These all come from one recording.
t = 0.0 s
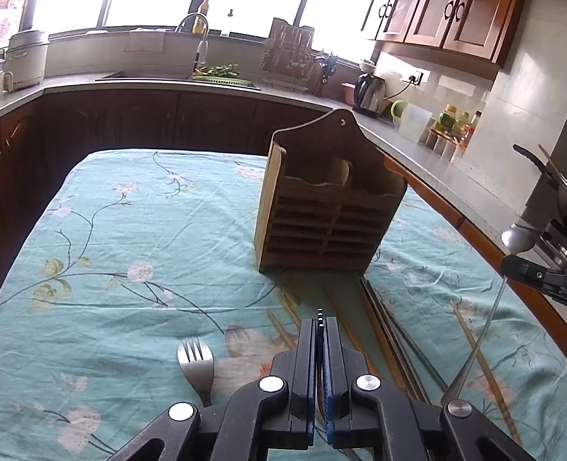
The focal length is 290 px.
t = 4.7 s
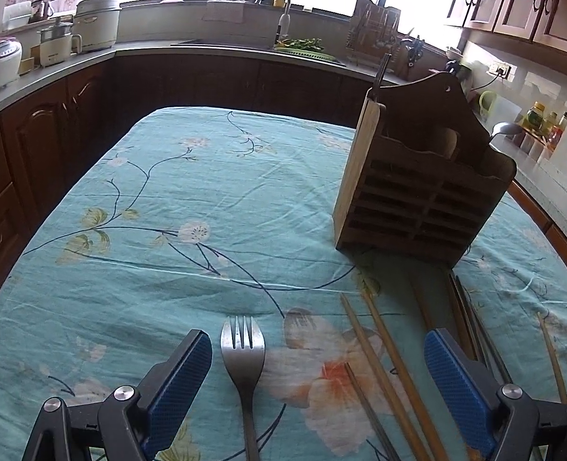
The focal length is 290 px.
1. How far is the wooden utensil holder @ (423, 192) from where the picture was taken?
23.4 cm.
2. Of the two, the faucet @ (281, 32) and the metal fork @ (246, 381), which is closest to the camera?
The metal fork.
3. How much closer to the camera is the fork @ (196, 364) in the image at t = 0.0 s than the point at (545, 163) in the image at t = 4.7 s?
50.8 cm.
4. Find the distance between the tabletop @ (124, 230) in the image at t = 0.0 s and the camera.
33.4 cm.
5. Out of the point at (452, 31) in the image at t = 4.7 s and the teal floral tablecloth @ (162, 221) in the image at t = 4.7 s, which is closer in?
The teal floral tablecloth @ (162, 221) in the image at t = 4.7 s.
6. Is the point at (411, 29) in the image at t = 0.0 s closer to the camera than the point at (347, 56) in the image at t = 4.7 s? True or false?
True.
